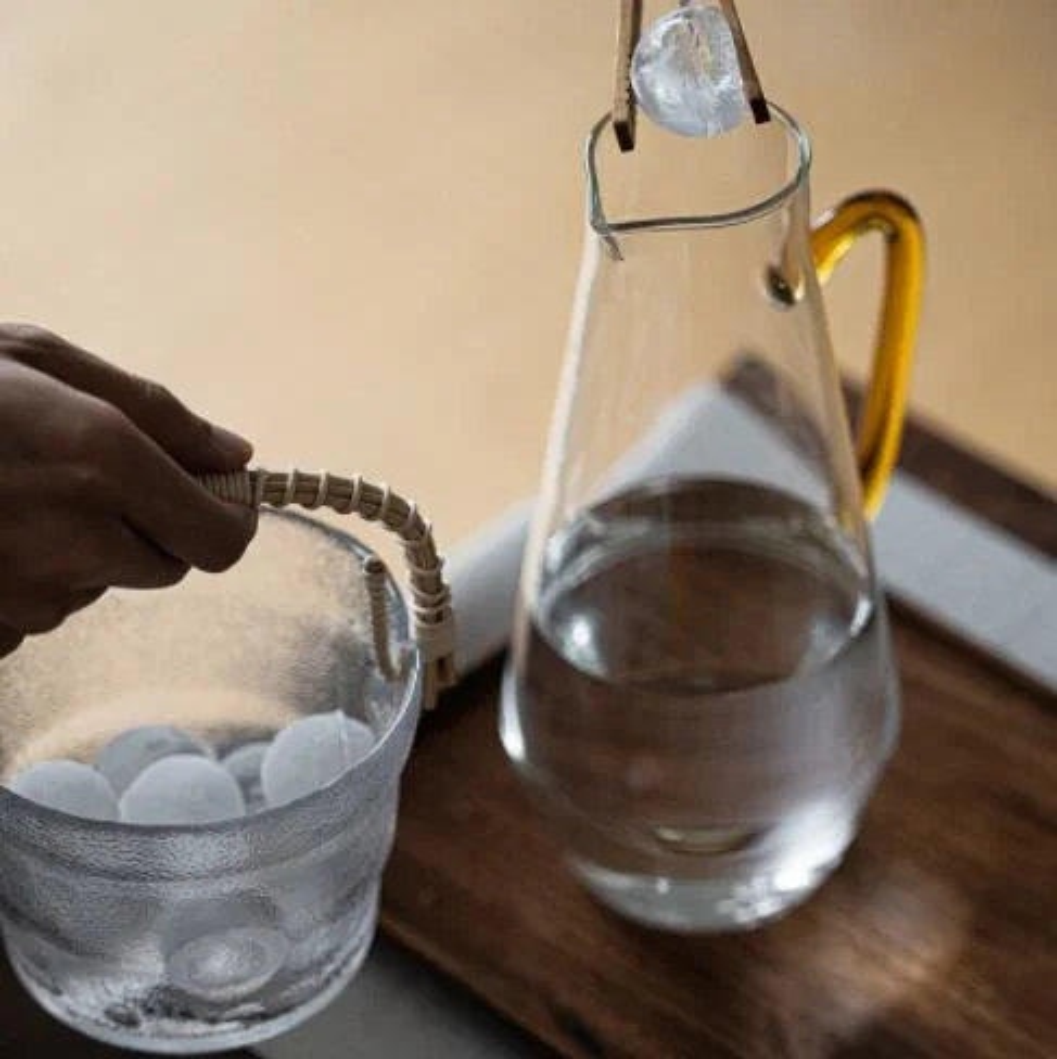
Query: The length of the glass pitcher is what? Answer in centimeters. Leave out the unit.
Result: 25.4
Query: Please work out how wide the yellow glass handle seen at (890, 322) is. Answer in centimeters. Leave out the unit.
Result: 3.4
Query: The ice sphere seen at (183, 793), length end to end? Answer in centimeters. Leave out the unit.
Result: 3.7
Query: Would a 6.9 cm slot accommodate the glass pitcher widthwise? Reply YES or NO.
Result: NO
